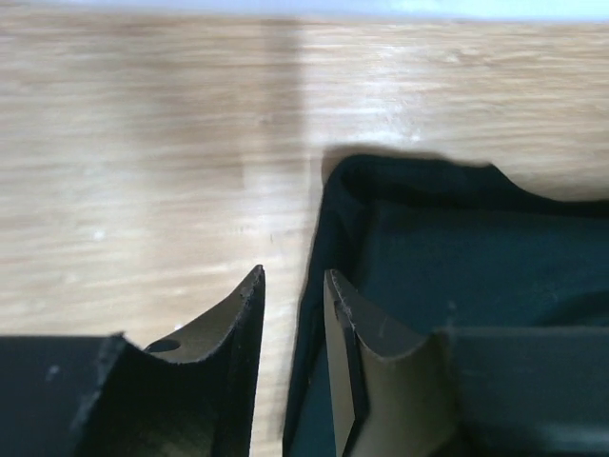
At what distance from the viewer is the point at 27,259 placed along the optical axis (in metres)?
0.175

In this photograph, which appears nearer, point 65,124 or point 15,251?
point 65,124

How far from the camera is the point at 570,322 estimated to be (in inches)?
9.35

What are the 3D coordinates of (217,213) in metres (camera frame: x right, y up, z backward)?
(-0.043, 0.008, -0.182)

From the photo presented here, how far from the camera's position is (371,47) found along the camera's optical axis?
6.12 inches

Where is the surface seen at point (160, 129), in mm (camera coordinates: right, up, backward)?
(-61, 43, -157)

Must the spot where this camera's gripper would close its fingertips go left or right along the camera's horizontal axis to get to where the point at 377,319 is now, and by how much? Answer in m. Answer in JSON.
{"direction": "right", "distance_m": 0.021}

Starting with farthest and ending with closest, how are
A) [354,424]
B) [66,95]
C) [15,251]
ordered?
1. [15,251]
2. [66,95]
3. [354,424]

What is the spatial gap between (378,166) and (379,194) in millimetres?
16

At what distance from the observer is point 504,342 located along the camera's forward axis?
3.4 cm

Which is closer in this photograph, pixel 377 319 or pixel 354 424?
pixel 354 424

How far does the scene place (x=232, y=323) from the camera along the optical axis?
0.294 ft

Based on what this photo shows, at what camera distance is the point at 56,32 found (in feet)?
0.435

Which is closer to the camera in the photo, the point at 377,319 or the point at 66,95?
the point at 377,319

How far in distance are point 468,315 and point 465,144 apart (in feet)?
0.333

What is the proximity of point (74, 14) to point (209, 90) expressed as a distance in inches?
2.03

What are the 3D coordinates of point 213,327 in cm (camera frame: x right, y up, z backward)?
(-2.1, -2.3, -8.7)

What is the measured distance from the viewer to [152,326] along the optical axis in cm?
21.1

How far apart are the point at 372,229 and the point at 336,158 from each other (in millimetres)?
42

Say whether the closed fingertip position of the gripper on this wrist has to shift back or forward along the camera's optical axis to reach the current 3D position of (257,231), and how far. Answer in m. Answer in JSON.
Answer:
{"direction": "forward", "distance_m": 0.042}

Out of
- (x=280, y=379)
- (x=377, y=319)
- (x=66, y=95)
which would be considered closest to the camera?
(x=377, y=319)

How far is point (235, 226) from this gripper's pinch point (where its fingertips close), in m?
0.053

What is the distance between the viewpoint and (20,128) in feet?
0.480

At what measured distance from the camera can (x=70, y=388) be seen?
31 mm

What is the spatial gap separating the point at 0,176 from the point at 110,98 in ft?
0.193

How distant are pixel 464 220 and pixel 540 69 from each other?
7.9 cm

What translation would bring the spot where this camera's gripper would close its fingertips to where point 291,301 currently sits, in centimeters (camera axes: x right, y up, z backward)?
(-0.5, -2.3, -7.1)
